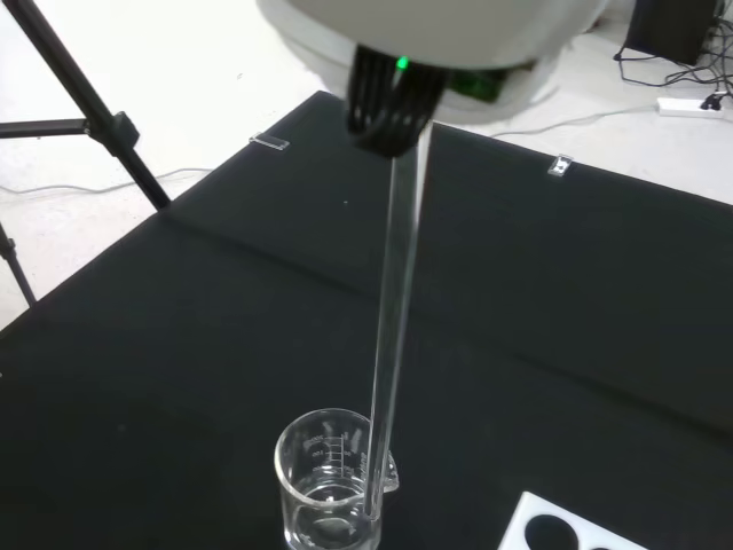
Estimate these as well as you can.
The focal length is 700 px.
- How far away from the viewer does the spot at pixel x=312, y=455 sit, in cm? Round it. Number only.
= 46
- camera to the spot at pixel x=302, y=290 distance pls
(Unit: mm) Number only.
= 669
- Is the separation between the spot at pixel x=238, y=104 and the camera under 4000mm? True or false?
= True
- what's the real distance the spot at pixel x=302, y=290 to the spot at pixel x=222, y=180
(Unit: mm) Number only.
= 211
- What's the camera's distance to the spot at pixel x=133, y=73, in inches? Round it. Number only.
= 100
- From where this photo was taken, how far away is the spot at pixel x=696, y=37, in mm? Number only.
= 2748
